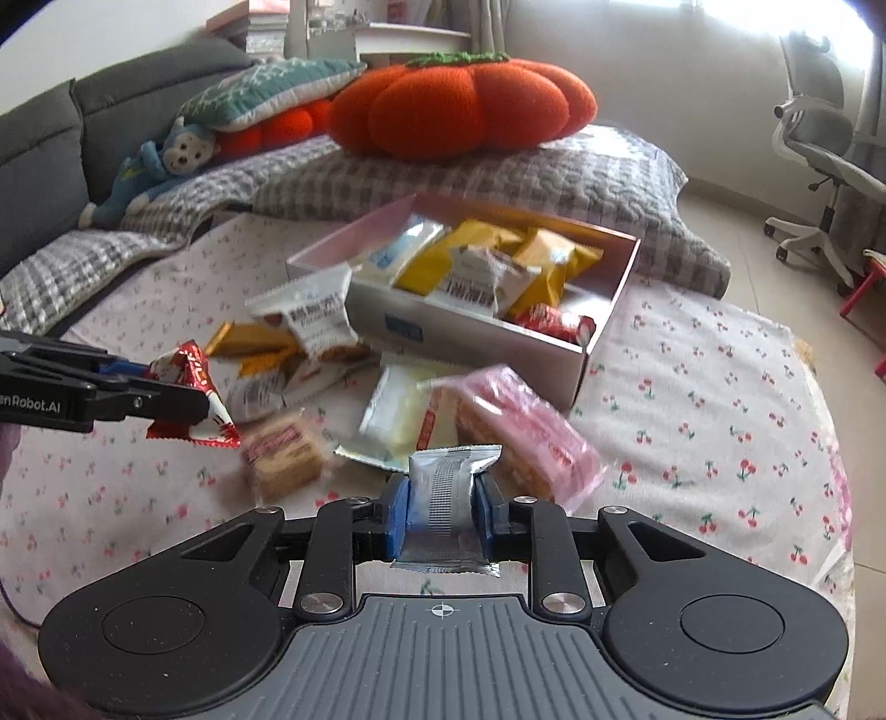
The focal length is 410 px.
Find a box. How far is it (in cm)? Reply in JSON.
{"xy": [435, 331], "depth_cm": 27.1}
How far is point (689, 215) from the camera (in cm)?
145.9
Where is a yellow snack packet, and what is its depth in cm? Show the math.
Pixel: (561, 258)
Endpoints: (518, 248), (562, 288)
Size in pixels = √((562 − 518)² + (288 − 248)²) = 59 px
Real size ≈ 4.8 cm
Depth = focal length × real size ÷ size in pixels = 410 × 4.8 ÷ 59 = 33.4 cm
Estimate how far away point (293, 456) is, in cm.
20.5
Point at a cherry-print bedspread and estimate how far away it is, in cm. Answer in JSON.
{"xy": [702, 414], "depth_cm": 24.0}
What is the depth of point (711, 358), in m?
0.280
